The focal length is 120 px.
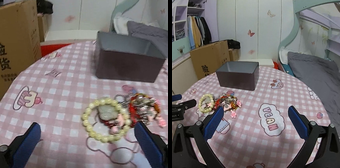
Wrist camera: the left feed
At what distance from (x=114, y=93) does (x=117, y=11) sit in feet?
4.38

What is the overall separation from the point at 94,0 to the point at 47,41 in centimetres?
68.0

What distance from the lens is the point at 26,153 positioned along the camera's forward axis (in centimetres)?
7.7

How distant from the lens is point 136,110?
0.18 meters

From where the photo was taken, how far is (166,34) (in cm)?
106.7

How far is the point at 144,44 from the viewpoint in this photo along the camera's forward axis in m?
0.28

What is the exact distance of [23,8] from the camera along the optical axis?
20.27 inches

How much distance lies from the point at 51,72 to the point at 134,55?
16.5 centimetres

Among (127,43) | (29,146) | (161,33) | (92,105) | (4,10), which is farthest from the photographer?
(161,33)

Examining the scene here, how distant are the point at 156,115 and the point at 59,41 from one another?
3.553 ft

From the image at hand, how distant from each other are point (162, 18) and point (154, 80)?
163.7cm

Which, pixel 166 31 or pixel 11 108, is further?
pixel 166 31

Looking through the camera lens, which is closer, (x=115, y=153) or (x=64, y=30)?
(x=115, y=153)

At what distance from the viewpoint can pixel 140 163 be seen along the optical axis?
4.86 inches

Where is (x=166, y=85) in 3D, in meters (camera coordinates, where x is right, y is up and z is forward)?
(0.197, -0.003, 0.243)

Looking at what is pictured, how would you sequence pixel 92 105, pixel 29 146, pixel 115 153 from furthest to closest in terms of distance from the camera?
1. pixel 92 105
2. pixel 115 153
3. pixel 29 146

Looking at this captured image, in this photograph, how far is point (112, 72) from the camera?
0.23 meters

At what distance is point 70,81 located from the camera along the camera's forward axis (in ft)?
0.76

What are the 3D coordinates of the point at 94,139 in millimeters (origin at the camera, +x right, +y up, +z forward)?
(14, -75, 152)

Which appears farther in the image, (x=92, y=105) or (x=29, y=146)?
(x=92, y=105)

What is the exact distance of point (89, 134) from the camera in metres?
0.16

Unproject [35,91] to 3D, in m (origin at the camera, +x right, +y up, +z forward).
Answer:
(-0.087, -0.012, 0.208)

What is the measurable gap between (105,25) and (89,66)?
127.7cm
